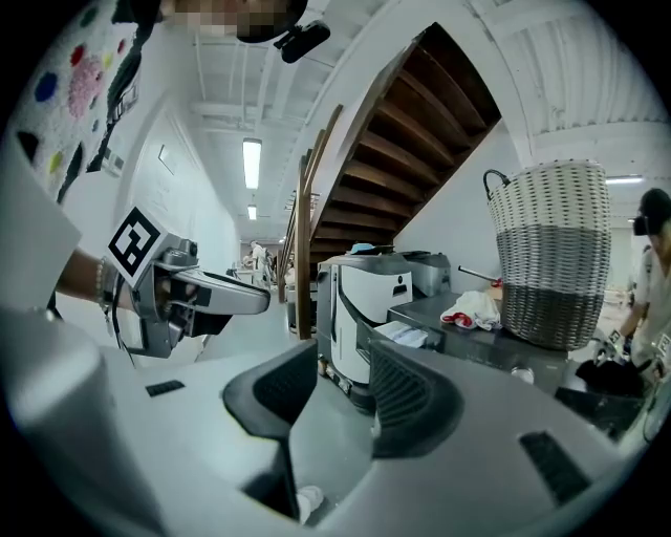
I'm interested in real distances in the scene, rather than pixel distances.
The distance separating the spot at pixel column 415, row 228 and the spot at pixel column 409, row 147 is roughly 1.0m.
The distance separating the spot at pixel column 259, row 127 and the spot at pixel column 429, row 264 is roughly 2.4m.
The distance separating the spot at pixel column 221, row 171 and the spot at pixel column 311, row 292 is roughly 2.6m.
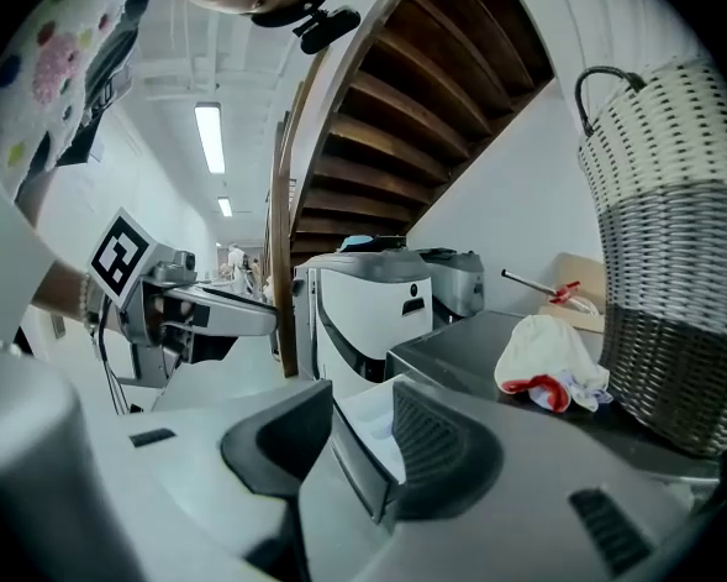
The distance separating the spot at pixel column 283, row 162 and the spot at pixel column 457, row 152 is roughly 1.4m.
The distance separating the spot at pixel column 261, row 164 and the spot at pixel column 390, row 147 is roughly 2.2m.
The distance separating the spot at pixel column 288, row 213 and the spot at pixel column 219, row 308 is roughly 1.5m.
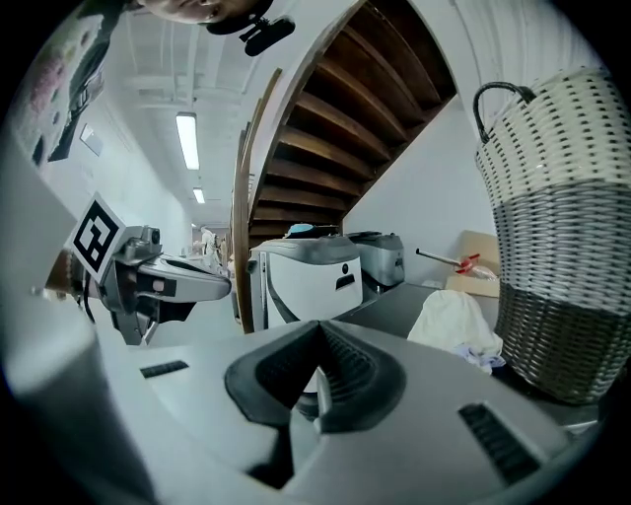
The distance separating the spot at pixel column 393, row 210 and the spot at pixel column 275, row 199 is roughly 1.2m.
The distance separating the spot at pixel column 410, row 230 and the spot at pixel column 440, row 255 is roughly 0.4m.
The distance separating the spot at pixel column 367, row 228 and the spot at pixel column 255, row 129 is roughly 1.6m.
